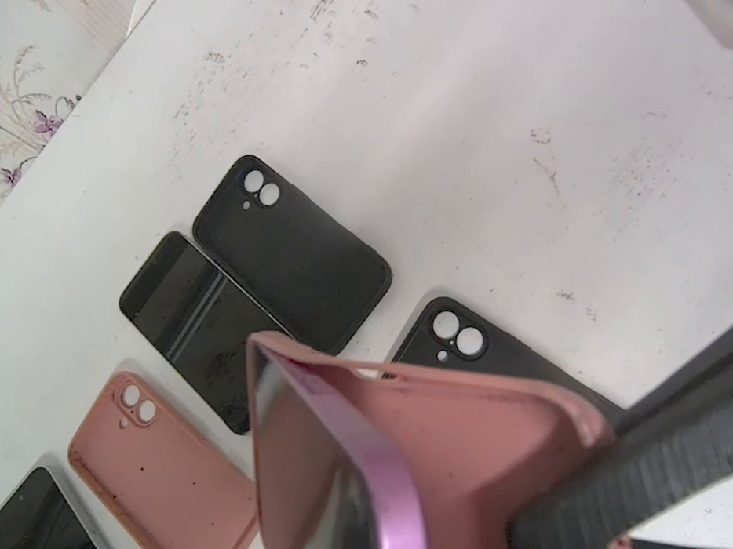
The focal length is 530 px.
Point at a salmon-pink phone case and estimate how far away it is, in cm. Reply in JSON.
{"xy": [160, 476], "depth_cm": 36.1}
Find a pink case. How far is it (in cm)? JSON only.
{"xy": [494, 437], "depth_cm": 9.6}
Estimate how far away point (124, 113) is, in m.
0.45
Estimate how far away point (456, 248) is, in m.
0.34
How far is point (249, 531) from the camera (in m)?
0.33
